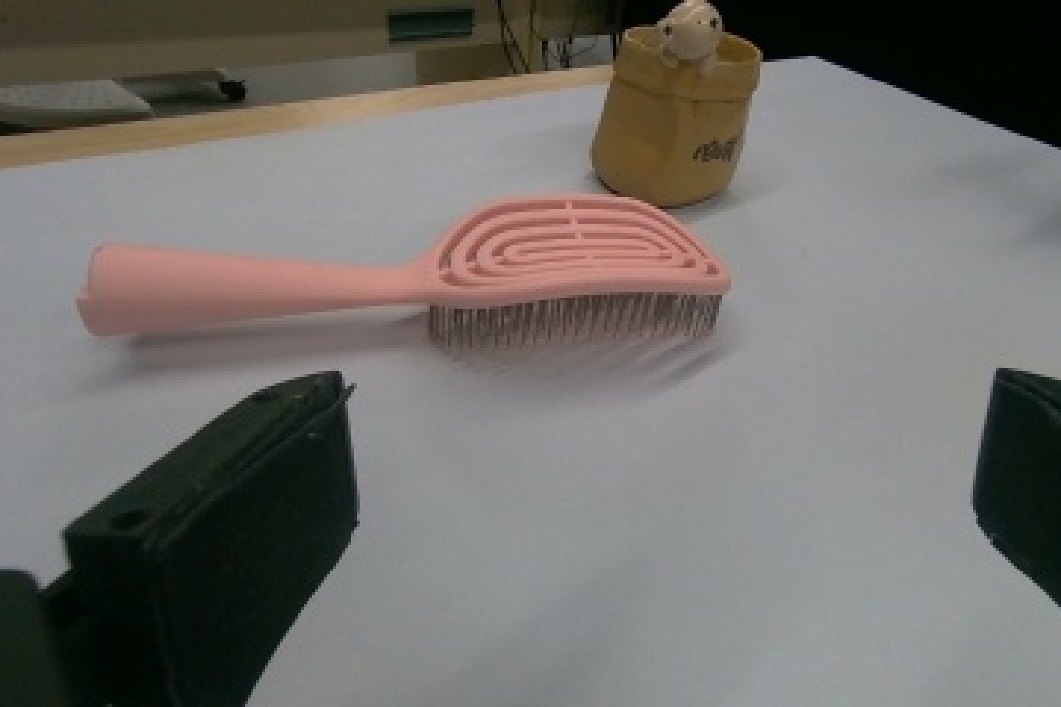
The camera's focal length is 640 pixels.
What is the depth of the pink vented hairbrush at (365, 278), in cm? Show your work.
Physical span ≈ 21.9 cm
Endpoints: (80, 293), (718, 260)
Span in pixels = √((718 − 80)² + (293 − 260)²) = 639 px
Depth = focal length × physical span / span in pixels = 640 × 21.9 / 639 = 21.9 cm
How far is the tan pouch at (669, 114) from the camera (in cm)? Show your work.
Physical span ≈ 7.6 cm
Endpoints: (607, 99), (744, 132)
Span in pixels = √((744 − 607)² + (132 − 99)²) = 141 px
Depth = focal length × physical span / span in pixels = 640 × 7.6 / 141 = 34.5 cm
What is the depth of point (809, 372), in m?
0.256
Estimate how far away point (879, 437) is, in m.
0.232
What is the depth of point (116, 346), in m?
0.219
